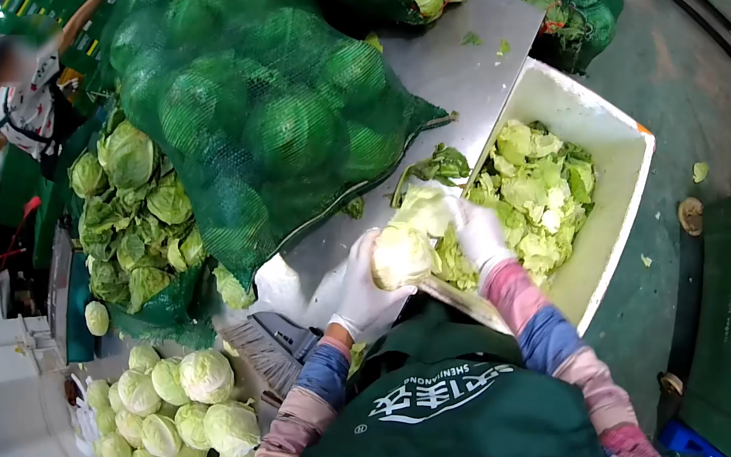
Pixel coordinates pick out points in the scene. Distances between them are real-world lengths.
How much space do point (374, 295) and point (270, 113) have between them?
29.2cm

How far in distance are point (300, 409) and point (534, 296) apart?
0.33m

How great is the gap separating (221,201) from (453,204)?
344 mm

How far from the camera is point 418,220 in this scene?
546 mm

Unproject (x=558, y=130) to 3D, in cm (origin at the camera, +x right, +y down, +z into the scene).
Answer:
(60.9, -32.7, 82.8)

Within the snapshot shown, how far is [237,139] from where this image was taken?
373mm

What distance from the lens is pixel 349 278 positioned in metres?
0.46

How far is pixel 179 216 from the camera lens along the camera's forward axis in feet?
2.04

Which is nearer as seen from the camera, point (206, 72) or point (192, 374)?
point (206, 72)

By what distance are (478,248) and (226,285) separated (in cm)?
53.7

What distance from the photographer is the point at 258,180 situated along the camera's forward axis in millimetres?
423

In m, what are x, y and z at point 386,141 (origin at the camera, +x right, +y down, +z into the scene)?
(0.031, -0.140, 0.486)

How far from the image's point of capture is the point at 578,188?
2.509 feet

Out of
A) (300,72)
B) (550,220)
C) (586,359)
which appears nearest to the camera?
(586,359)

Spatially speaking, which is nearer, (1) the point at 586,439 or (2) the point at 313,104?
(1) the point at 586,439

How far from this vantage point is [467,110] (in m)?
0.57

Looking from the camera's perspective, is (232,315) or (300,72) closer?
(300,72)

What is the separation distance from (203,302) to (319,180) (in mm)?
447

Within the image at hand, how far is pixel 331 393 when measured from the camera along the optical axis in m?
0.37

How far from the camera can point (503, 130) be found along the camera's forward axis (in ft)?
2.80

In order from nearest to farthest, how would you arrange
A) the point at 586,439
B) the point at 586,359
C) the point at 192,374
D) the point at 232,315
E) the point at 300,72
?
the point at 586,439 < the point at 586,359 < the point at 300,72 < the point at 192,374 < the point at 232,315

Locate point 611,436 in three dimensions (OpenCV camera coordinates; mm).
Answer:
(213, 187, 164)

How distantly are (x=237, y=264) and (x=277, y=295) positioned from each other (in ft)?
0.55
